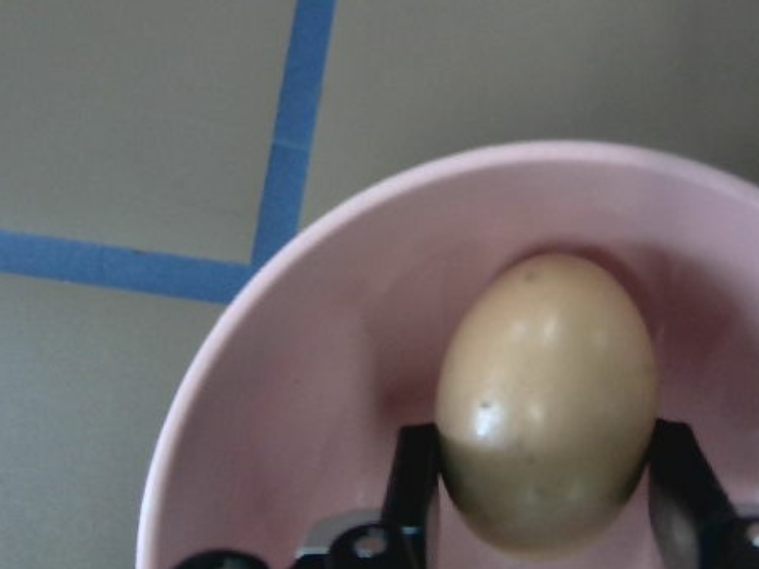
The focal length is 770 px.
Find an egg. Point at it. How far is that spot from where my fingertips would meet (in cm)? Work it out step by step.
Where the fingertips would meet: pixel (541, 470), depth: about 16.0 cm
Egg: pixel (549, 377), depth: about 13.5 cm
Forward = object depth - fingertip depth = 13.5 - 16.0 = -2.5 cm
Right of the fingertips: about 0.0 cm
Down from the fingertips: about -2.5 cm
Distance = sqrt(forward^2 + right^2 + down^2) = sqrt((-2.5)^2 + 0.0^2 + (-2.5)^2) = 3.5 cm
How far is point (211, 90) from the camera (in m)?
0.19
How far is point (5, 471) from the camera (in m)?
0.18
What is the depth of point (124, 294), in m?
0.19
